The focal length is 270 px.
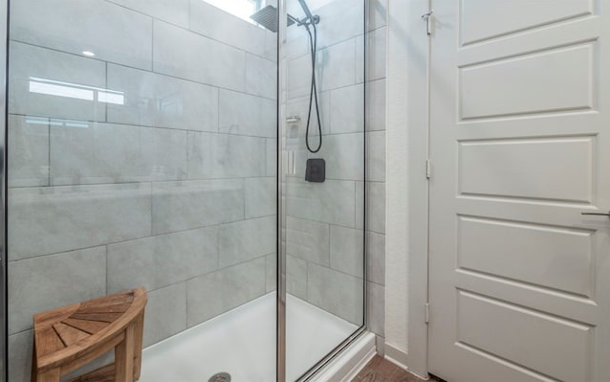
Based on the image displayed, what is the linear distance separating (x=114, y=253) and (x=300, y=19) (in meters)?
1.64

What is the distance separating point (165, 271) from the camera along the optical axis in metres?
1.50

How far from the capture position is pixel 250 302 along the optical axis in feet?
6.28

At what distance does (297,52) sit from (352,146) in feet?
2.15

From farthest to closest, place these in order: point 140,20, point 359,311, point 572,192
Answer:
1. point 359,311
2. point 140,20
3. point 572,192

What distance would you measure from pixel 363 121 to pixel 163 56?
117 cm

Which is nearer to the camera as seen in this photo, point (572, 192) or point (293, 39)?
point (572, 192)

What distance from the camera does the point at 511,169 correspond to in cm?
118

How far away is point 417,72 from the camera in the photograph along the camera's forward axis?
1397mm

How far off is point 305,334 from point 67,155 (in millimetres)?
1491

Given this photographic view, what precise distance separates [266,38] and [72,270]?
1.72 meters

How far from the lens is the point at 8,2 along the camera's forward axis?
972 millimetres

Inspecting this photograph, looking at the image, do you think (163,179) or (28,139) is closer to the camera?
(28,139)

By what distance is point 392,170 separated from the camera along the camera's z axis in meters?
1.52

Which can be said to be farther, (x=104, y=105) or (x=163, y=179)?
(x=163, y=179)

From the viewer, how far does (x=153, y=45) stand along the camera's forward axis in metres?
1.39

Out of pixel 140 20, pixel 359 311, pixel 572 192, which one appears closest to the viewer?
pixel 572 192

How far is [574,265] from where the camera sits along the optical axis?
3.53 feet

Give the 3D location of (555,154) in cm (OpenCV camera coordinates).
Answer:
(101, -15, 109)

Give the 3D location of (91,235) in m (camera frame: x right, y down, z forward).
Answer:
(-0.98, 0.21, 1.24)

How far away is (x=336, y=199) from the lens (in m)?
1.76

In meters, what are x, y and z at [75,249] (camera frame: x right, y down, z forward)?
(-1.02, 0.26, 1.20)

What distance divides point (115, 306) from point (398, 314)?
4.60 feet
